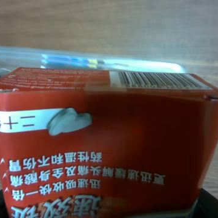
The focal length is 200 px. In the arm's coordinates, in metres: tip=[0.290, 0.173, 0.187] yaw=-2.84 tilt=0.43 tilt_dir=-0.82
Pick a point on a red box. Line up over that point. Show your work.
Red box: at (103, 145)
Going straight down, the gripper lands at: (100, 180)
Offset right in the image ≈ 0.008 m
Offset up in the image ≈ 0.025 m
Image right, in the arm's axes = (cos(yaw), sin(yaw)) = (cos(-2.84), sin(-2.84)) = (-0.955, -0.297)
Image up, in the arm's axes = (-sin(yaw), cos(yaw)) = (0.297, -0.955)
Move = offset right * image right + offset up * image up = 0.008 * (-0.955, -0.297) + 0.025 * (0.297, -0.955) = (0.000, -0.026) m
Target = tip + move = (0.290, 0.173) + (0.000, -0.026) = (0.290, 0.147) m
Length of the move = sqrt(0.000^2 + (-0.026)^2) = 0.026 m
Lined up before the move (within 0.02 m)? 0.026 >= 0.02, so no
